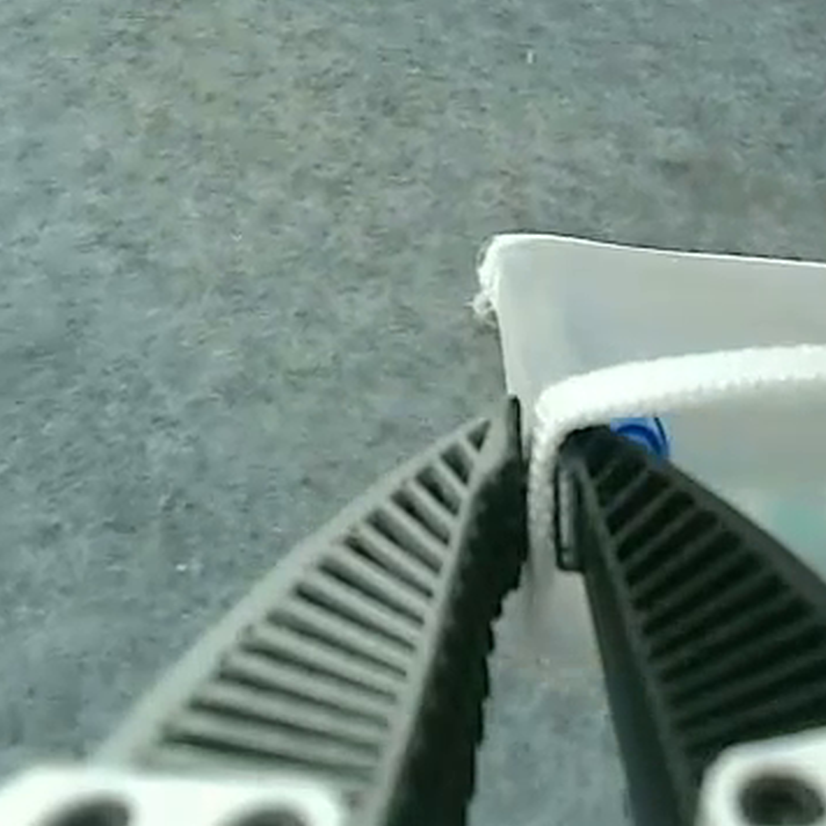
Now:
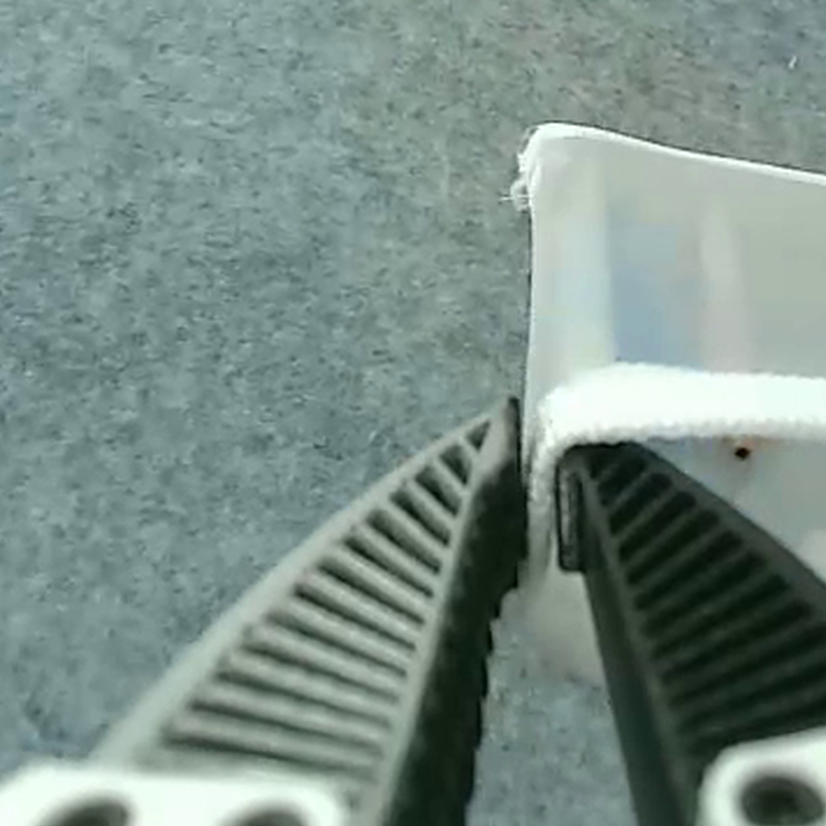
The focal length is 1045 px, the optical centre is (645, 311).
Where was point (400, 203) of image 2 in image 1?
[155, 268]
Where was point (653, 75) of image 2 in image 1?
[394, 95]
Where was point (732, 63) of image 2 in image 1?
[470, 69]
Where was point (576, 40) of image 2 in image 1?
[312, 75]
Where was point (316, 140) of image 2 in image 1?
[59, 224]
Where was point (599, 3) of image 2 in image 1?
[329, 35]
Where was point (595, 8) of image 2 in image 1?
[325, 41]
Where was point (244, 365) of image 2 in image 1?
[19, 461]
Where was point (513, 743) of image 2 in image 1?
hidden
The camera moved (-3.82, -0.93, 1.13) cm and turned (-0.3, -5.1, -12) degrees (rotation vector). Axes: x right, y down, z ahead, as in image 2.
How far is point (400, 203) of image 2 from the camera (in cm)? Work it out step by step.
In image 1: (155, 268)
Lens distortion: small
Corrected for the turn = (155, 268) rotated by (0.3, 5.1, 12) degrees = (283, 176)
Parallax in x = 283 − 400 = -117 px
Pixels from centre = 283 − 645 = -362 px
Depth = (focal length × move right − pixels from centre × move ahead) / parallax = (1045 × (-3.82) − (-362) × 1.13) / (-117) = (-3991.9 − (-409.06)) / (-117) = -3582.84 / (-117) = 30.6 cm
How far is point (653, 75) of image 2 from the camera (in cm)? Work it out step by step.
In image 1: (394, 95)
Lens distortion: small
Corrected for the turn = (394, 95) rotated by (0.3, 5.1, 12) degrees = (540, 55)
Parallax in x = 540 − 653 = -113 px
Pixels from centre = 540 − 645 = -105 px
Depth = (focal length × move right − pixels from centre × move ahead) / parallax = (1045 × (-3.82) − (-105) × 1.13) / (-113) = (-3991.9 − (-118.65)) / (-113) = -3873.25 / (-113) = 34.3 cm
